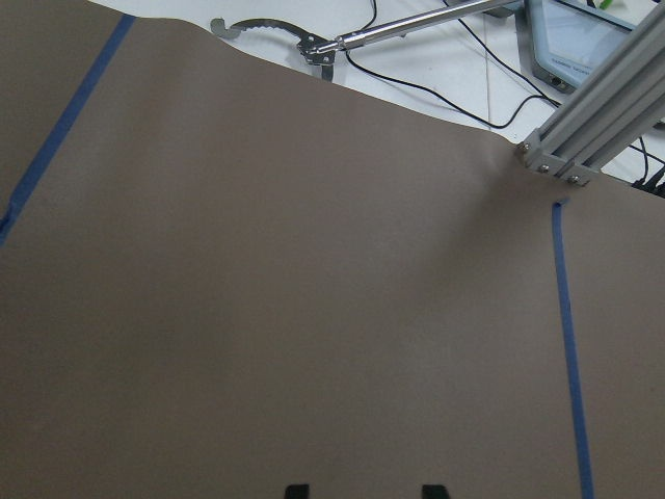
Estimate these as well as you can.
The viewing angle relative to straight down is 34°.
